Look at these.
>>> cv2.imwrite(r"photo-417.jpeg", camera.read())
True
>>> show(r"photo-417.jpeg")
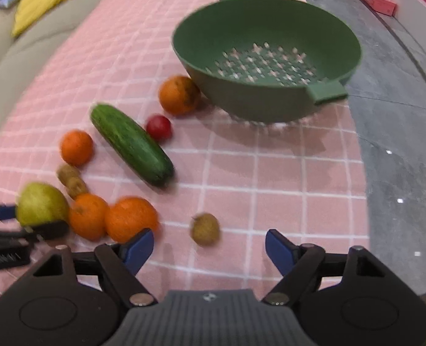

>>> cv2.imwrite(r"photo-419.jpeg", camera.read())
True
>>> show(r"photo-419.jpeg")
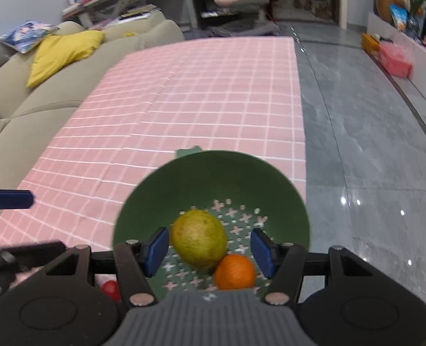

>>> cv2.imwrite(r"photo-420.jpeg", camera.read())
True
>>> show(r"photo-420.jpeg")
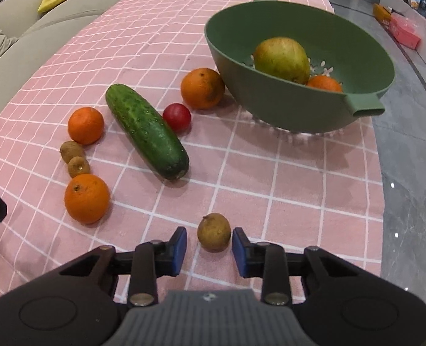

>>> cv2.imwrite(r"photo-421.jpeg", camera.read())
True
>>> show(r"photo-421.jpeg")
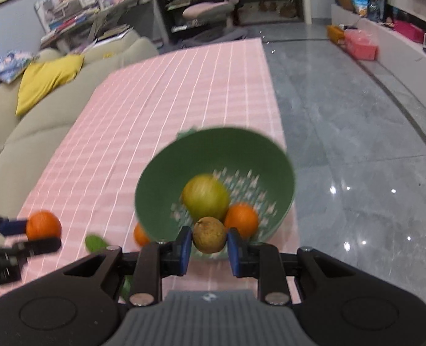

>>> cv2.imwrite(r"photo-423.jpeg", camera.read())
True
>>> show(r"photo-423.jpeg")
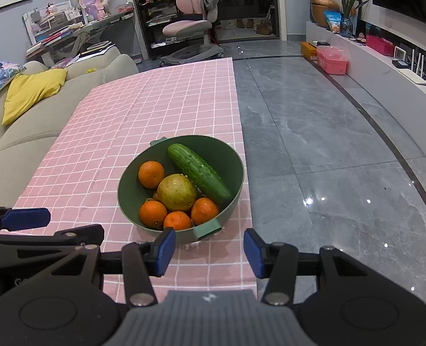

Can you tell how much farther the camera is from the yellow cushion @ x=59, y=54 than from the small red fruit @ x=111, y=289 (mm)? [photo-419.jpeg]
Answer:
721 mm
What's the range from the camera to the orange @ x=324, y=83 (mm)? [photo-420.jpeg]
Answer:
201 mm
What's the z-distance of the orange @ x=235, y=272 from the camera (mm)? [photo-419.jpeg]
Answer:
216 mm
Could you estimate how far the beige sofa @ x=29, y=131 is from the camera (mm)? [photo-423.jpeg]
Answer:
799 mm
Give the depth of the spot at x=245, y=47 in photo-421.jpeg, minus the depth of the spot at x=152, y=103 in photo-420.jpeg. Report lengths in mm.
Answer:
498 mm
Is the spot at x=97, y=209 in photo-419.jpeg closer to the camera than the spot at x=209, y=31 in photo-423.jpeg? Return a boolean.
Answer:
true
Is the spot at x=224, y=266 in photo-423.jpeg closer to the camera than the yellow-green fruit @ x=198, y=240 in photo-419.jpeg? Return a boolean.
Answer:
false
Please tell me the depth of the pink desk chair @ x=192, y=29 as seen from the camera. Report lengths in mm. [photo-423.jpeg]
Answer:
1834 mm
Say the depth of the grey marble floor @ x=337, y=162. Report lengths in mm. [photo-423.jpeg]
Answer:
966 mm
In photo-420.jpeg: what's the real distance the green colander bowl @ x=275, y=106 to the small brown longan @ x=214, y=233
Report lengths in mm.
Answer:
110 mm
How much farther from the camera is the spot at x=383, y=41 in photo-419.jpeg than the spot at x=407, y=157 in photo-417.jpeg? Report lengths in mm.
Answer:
668 mm
